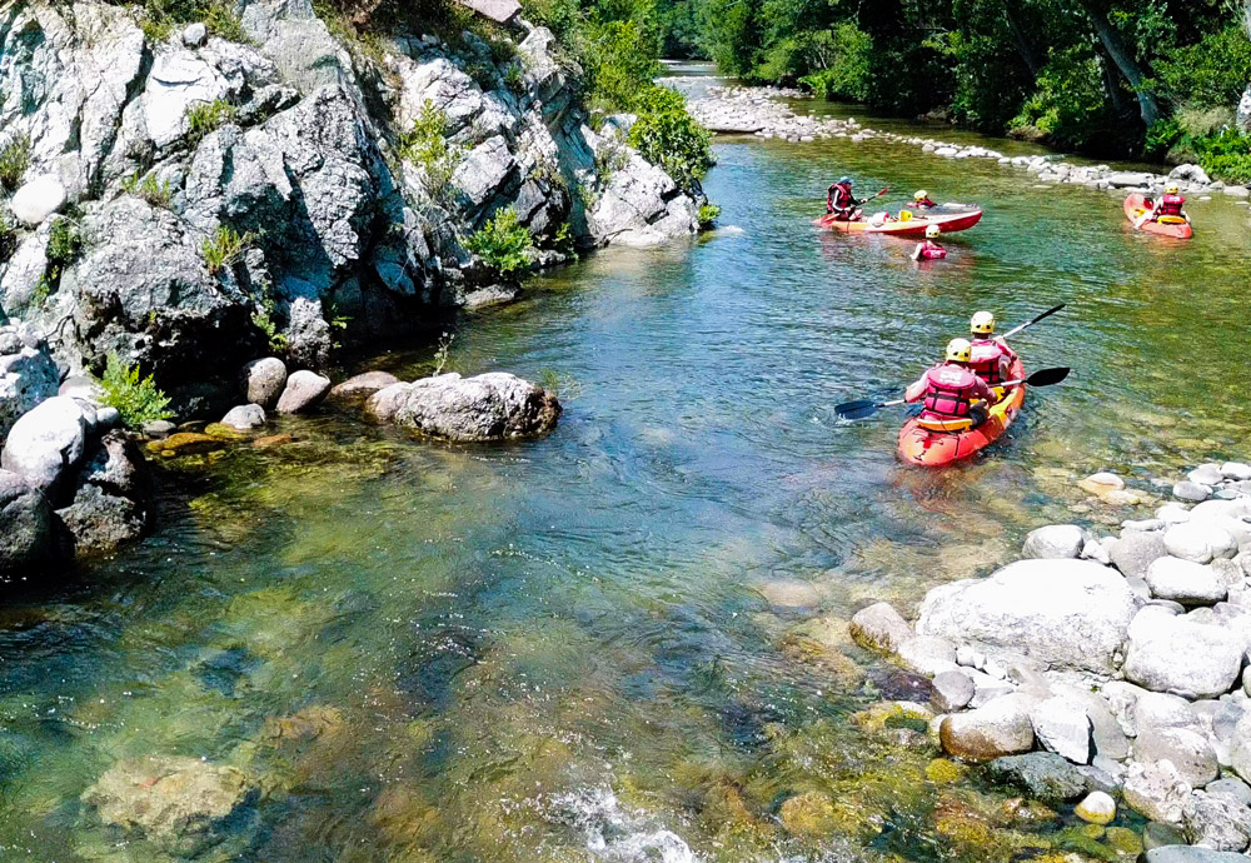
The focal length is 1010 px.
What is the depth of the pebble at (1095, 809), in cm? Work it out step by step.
Edge pixels: (1074, 810), (1116, 810)
Actual span ≈ 25.8 cm
Span in the image = 1116 - 1074 = 42 px
Distance from the camera = focal length · actual span / span in the image = 1010 · 25.8 / 42 = 620.4 cm
